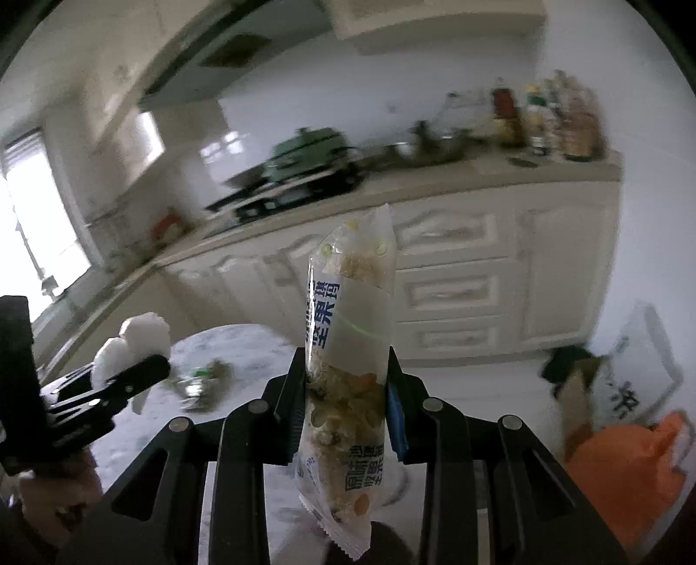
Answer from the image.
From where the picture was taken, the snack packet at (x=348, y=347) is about 9.2 cm away.
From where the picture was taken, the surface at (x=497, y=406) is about 76.0 cm away.
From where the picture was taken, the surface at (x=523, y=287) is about 66.6 cm away.
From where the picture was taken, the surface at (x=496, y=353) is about 84.9 cm away.
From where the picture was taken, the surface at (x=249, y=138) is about 116.6 cm away.
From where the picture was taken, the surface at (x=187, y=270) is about 107.9 cm away.
